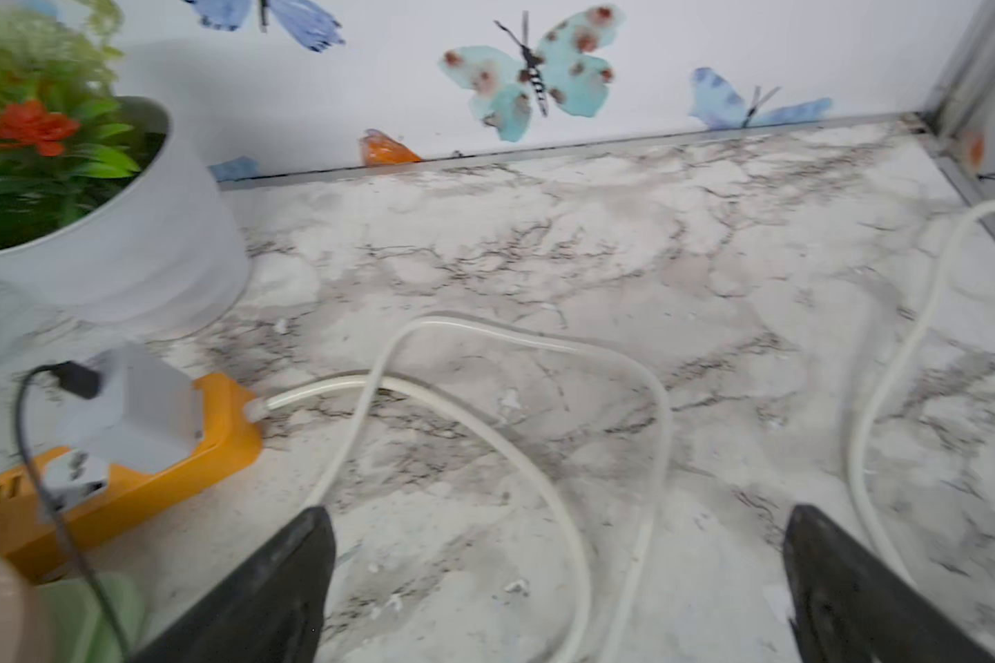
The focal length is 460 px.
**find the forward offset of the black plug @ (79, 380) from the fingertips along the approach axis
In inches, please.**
Around 4 in

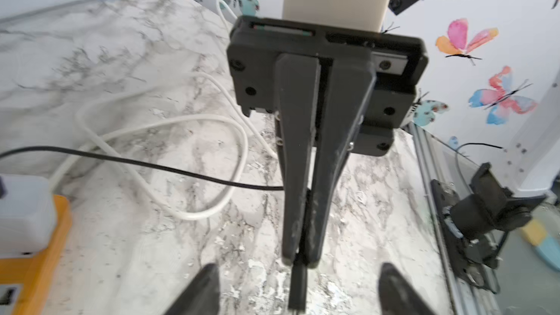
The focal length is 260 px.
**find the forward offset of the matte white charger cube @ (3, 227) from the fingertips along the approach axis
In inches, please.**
Around 2 in

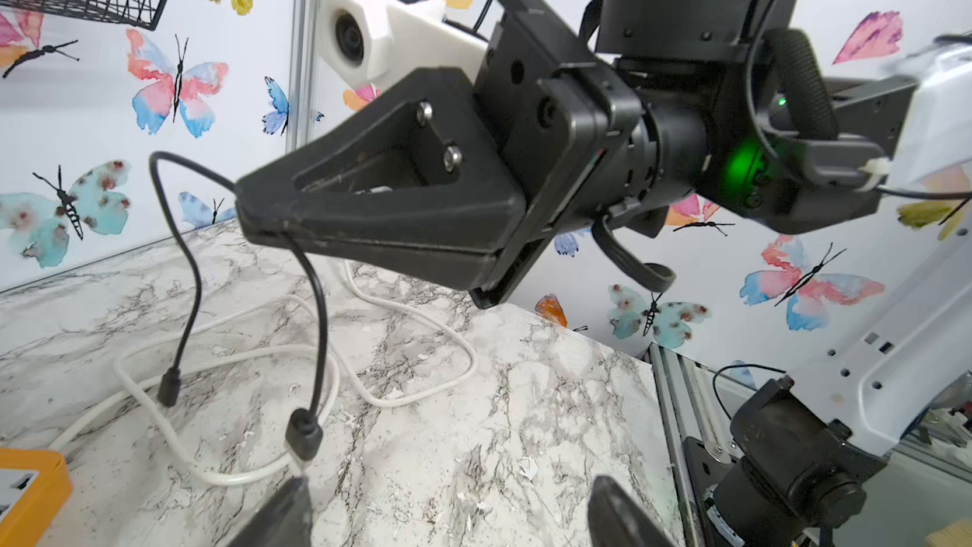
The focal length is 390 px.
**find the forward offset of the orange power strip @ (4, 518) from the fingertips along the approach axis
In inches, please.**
Around 3 in

